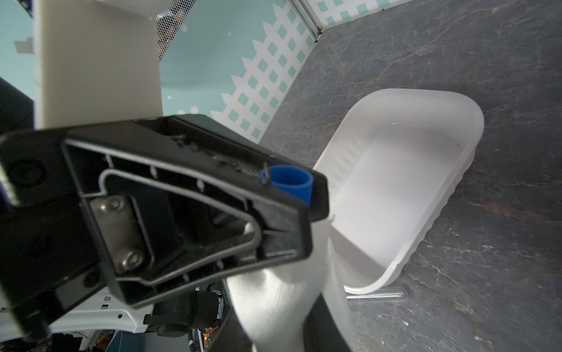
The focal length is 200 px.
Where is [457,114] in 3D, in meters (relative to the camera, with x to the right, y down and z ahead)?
(0.209, -0.060, 0.226)

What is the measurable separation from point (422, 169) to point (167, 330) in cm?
46.3

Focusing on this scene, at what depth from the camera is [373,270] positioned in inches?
10.33

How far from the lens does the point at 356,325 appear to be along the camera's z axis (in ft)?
0.835

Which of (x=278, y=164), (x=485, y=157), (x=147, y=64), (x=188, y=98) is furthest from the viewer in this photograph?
(x=188, y=98)

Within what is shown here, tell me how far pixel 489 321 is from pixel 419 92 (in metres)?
0.234

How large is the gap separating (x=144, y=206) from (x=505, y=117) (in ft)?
1.201

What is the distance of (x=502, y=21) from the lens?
0.904ft

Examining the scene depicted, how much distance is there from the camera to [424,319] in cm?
21.4

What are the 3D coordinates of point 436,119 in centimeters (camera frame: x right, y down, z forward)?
(21.3, -6.3, 26.1)

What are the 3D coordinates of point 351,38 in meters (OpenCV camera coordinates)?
(0.194, -0.317, 0.506)

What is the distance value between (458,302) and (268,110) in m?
0.633

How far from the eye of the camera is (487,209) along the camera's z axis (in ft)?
0.700

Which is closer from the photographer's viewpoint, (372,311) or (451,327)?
(451,327)

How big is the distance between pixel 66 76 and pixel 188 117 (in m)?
0.043

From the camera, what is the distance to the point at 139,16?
86mm

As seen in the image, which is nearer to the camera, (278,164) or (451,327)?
(278,164)

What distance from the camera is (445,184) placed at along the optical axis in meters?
0.194

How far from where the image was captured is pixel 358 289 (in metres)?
0.210

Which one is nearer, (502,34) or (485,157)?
(485,157)

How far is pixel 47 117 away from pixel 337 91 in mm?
480

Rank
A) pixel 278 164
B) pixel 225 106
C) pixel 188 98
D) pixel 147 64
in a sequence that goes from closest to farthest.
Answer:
1. pixel 278 164
2. pixel 147 64
3. pixel 188 98
4. pixel 225 106

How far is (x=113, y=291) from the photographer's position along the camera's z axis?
0.078 meters
